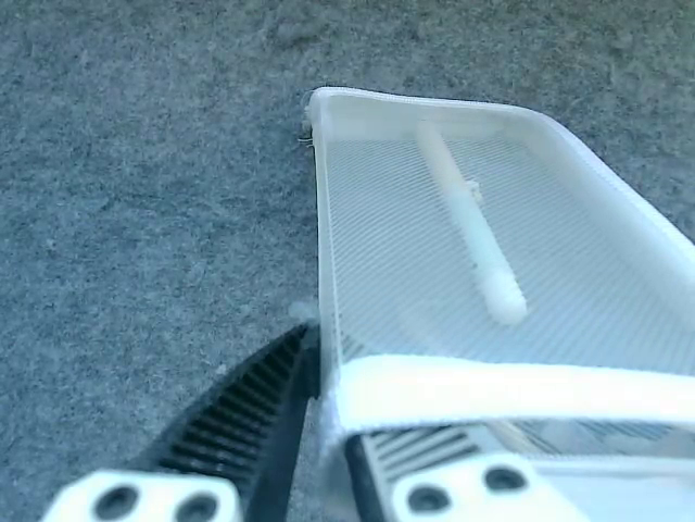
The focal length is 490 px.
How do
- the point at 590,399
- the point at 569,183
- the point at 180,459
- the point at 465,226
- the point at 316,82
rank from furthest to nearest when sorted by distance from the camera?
the point at 316,82 > the point at 569,183 > the point at 465,226 > the point at 590,399 > the point at 180,459

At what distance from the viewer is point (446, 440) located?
8.4 cm

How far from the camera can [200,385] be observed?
0.250 m

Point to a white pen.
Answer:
(469, 234)

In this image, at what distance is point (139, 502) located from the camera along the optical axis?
70mm

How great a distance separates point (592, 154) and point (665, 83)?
0.251 ft

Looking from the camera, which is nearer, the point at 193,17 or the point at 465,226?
the point at 465,226

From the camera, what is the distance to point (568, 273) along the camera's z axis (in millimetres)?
212

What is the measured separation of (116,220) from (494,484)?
25.2cm

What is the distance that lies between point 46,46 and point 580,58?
31.4cm

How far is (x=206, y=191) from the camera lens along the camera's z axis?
0.899 ft

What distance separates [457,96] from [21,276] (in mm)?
261

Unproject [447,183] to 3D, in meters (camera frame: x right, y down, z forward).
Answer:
(0.051, -0.038, 0.243)

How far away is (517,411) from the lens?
96 mm

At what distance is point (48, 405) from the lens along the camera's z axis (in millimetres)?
250

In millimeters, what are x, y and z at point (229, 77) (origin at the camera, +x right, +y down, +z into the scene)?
(-68, -106, 288)

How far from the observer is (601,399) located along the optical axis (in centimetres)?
10.6

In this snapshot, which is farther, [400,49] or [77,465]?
[400,49]
